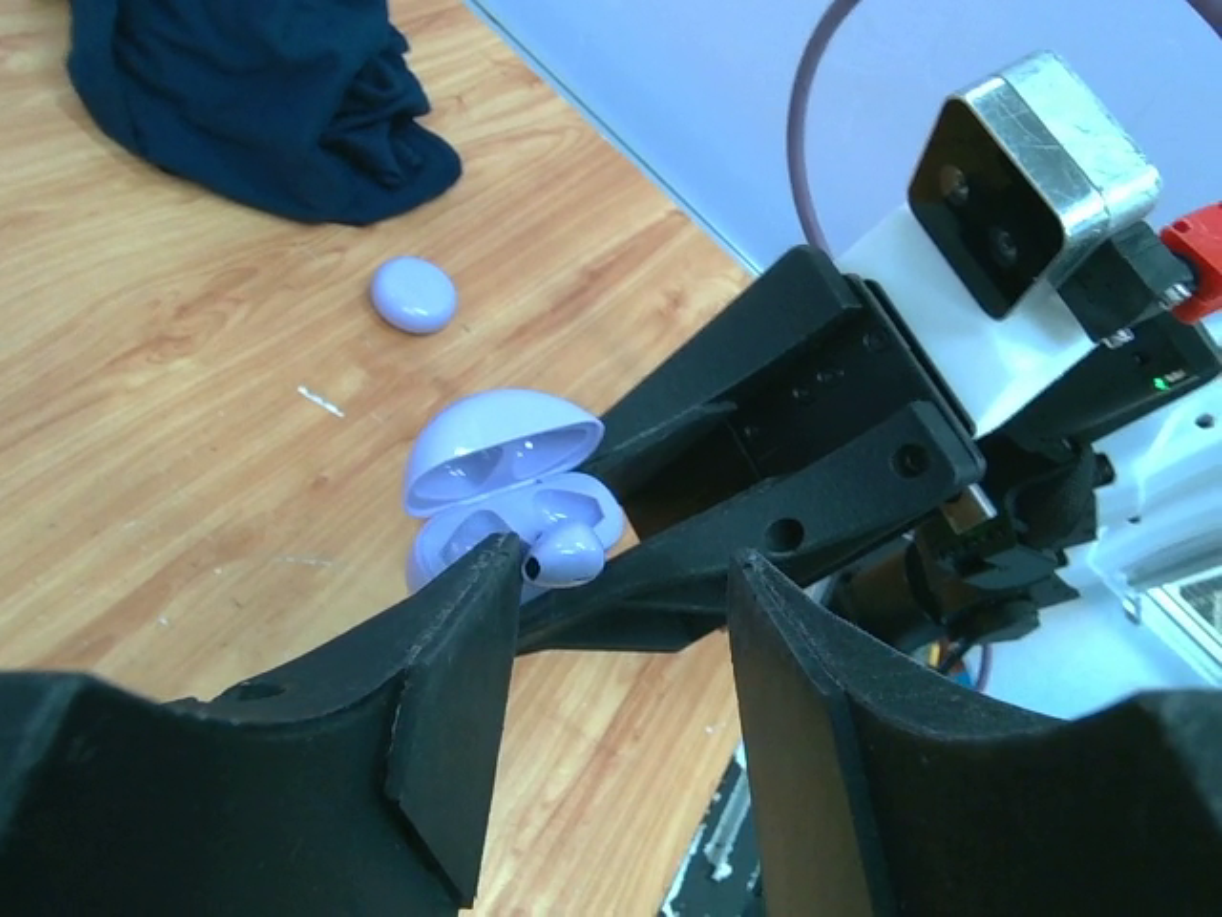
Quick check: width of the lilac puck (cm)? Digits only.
4.8
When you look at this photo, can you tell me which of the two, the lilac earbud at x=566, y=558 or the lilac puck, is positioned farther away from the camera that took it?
lilac puck
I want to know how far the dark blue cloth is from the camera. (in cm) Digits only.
39.5
